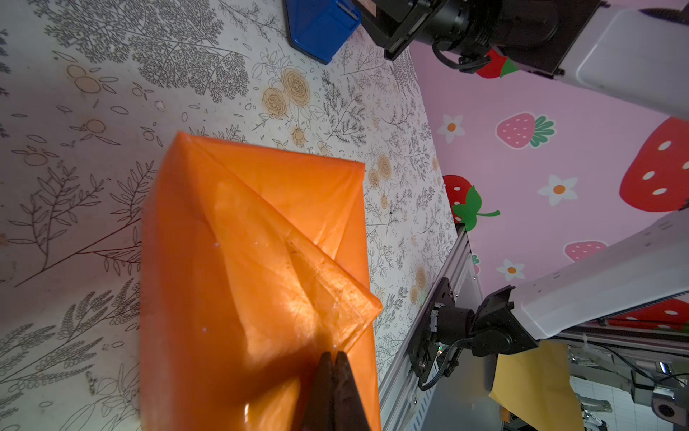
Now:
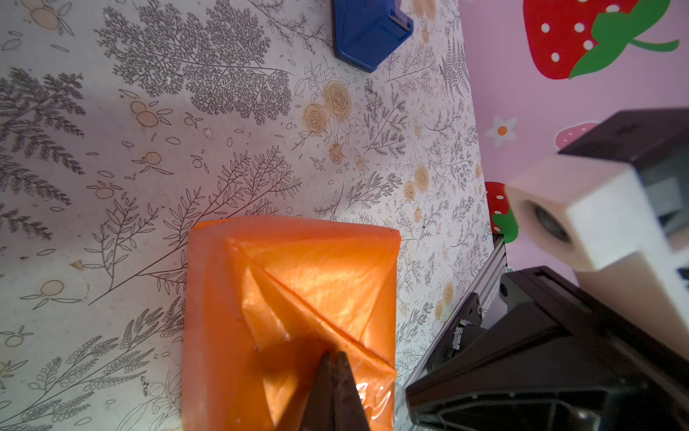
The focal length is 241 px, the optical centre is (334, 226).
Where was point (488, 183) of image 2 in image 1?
[445, 177]
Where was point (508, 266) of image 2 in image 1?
[472, 253]
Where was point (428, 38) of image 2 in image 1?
hidden
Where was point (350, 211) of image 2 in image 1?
hidden
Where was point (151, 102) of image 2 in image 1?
[92, 67]
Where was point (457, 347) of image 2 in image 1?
[434, 329]
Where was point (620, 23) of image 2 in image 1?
hidden
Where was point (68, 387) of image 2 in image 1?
out of view
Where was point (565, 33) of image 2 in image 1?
hidden
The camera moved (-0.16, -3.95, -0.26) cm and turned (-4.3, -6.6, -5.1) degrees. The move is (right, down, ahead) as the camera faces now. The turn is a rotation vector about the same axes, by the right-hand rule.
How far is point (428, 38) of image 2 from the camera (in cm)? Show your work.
Same point in image 1: hidden, so can't triangulate
Depth by eye ≈ 38.9 cm
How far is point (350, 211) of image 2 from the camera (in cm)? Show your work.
Same point in image 1: hidden, so can't triangulate
Depth by eye ≈ 28.1 cm
